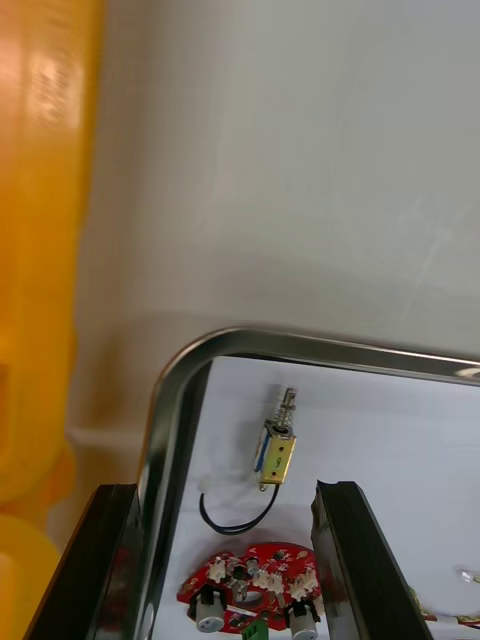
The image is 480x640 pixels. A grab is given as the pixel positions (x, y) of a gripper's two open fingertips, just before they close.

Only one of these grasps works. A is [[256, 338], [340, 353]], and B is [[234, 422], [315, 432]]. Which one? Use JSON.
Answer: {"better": "B", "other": "misses"}

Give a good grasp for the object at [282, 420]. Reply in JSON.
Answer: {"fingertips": [[242, 430], [303, 443]]}

